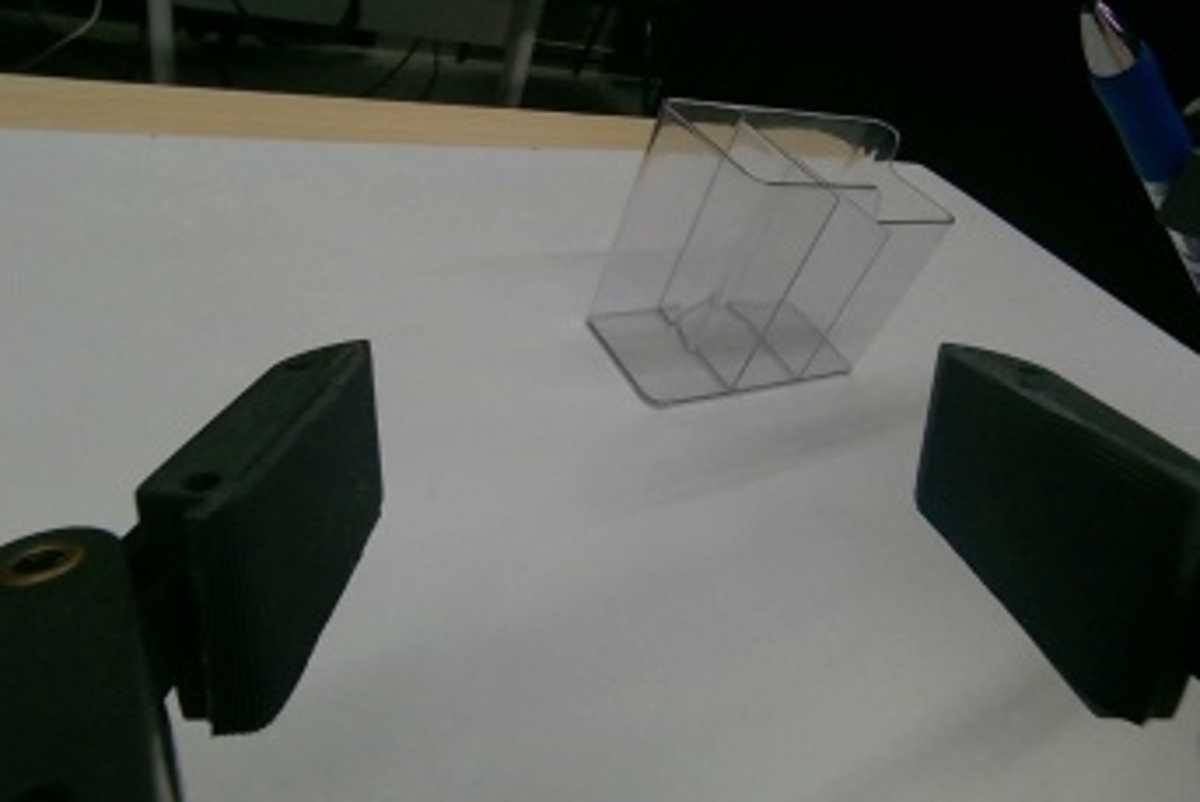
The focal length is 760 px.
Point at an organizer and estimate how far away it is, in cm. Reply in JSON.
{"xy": [743, 250], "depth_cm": 26.0}
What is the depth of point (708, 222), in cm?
26.1
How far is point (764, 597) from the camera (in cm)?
25.0
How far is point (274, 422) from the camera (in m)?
0.079
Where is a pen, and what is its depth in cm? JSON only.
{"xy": [1163, 155], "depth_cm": 18.2}
